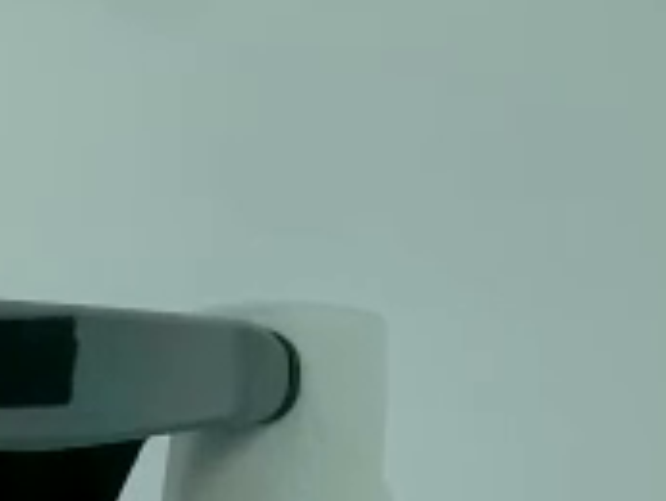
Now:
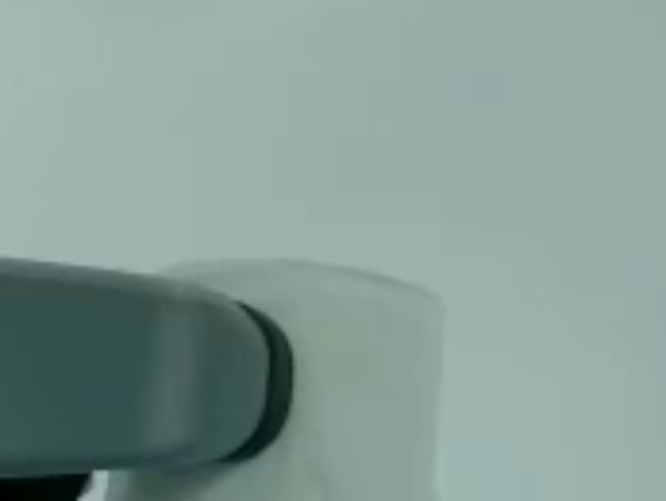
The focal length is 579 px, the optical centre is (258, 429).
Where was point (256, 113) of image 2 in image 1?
[182, 142]
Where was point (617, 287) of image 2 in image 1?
[479, 273]
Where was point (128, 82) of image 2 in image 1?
[68, 114]
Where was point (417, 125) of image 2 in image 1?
[317, 148]
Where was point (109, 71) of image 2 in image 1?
[49, 103]
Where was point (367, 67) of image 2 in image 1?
[275, 99]
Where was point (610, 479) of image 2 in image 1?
[479, 423]
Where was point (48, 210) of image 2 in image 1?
[3, 232]
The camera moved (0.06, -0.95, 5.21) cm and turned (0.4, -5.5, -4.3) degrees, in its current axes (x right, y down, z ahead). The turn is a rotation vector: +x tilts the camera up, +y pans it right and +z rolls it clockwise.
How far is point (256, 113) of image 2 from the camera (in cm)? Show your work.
Match in image 1: (182, 142)
Lens distortion: too large to triangulate
Depth by eye ≈ 27.2 cm
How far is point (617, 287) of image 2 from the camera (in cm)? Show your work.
Match in image 1: (479, 273)
Lens distortion: too large to triangulate
Depth by eye ≈ 18.2 cm
